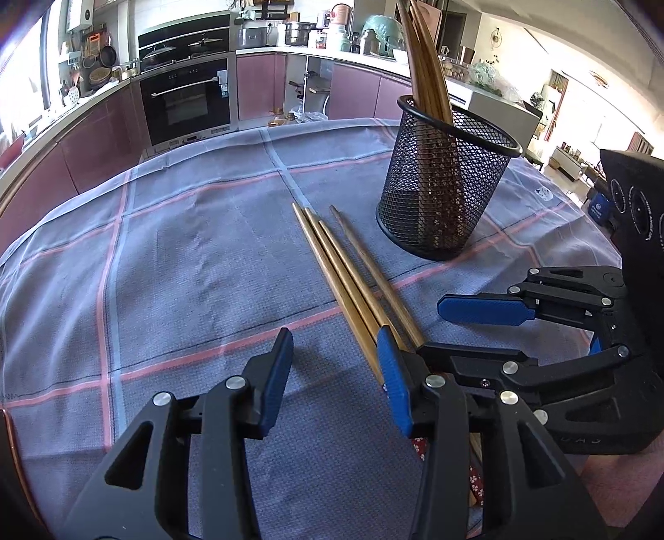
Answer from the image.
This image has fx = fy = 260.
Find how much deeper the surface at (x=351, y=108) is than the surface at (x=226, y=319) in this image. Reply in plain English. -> The surface at (x=351, y=108) is 92.5 cm farther back.
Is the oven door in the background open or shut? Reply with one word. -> Shut
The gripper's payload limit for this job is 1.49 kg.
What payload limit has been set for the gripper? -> The gripper's payload limit is set at 1.49 kg.
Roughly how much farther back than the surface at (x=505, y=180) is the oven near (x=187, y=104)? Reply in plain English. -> Something like 124.2 cm.
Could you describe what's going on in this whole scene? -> Black grippers with blue parts reach over a table covered with a blue-grey plaid cloth, where several chopsticks lie near a black mesh holder containing more of them. Behind the table is a kitchen with purple cabinets, an oven and a counter crowded with cookware.
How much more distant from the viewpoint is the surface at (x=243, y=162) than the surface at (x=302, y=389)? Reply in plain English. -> 11.8 cm, approximately.
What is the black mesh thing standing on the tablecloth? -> It's a mesh cup-shaped holder with chopsticks standing in it.
